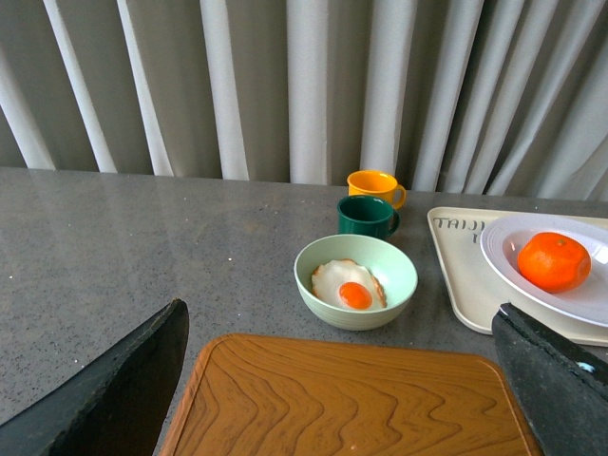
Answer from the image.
Q: Checking: how far is point (422, 61) from my camera right now, in centimeters? Reply in plain English.
A: It's 58.6cm away.
Q: What distance is point (152, 221) from the camera at, in centimeters? Reply in plain English.
A: The depth is 58.5cm.
Q: What's the straight distance from point (152, 221) over to point (436, 50), in centimeters? Reply in plain English.
A: The distance is about 50.5cm.
Q: depth from camera for point (298, 102)
Report lengths in centimeters. Reply in plain English.
A: Roughly 61.5cm from the viewpoint.
Q: Could you work out the distance between point (298, 102) and point (136, 246), in centimeters? Reply in plain English.
A: Roughly 33.5cm.
Q: Camera distance of point (280, 370), in centimeters? Reply in plain English.
A: Around 34.1cm.
Q: How far from point (422, 61) is point (525, 35), in centimeters? Reply in plain English.
A: Close to 14.0cm.
Q: Guess how far point (136, 246) is from the lens. Report lengths in centimeters. Reply in plain English.
A: It's about 53.1cm away.
